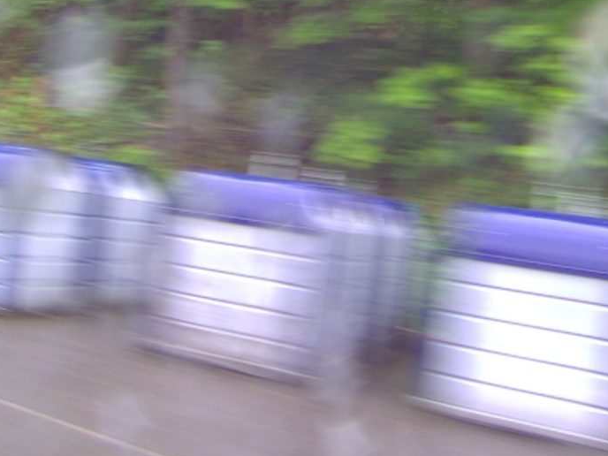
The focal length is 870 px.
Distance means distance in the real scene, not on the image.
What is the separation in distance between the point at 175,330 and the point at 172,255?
644 mm

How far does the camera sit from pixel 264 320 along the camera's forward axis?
745 cm

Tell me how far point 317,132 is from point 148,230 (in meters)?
9.23

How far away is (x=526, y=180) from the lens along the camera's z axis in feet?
48.2

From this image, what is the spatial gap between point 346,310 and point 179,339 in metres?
1.56

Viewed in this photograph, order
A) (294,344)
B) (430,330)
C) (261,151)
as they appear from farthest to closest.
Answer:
(261,151) → (430,330) → (294,344)

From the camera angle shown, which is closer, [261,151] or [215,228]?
[215,228]

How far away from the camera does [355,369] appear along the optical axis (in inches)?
335

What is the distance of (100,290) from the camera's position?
32.1ft

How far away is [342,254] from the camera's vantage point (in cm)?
787

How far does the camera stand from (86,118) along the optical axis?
52.0 feet

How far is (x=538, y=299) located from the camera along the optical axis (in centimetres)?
661

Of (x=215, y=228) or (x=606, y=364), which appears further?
(x=215, y=228)

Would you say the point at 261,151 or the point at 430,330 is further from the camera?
the point at 261,151

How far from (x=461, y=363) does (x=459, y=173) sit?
356 inches

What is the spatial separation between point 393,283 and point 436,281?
12.2 feet

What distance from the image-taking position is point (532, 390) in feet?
21.6

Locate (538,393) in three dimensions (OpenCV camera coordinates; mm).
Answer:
(1757, 1193, 6544)

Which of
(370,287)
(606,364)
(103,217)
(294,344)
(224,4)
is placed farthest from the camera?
(224,4)

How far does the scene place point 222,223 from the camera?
25.1 feet

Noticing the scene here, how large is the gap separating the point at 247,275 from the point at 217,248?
37 cm

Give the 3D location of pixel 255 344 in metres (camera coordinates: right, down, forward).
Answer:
(-0.41, 0.94, 7.40)

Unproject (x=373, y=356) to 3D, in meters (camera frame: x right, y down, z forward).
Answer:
(0.71, 1.27, 9.01)
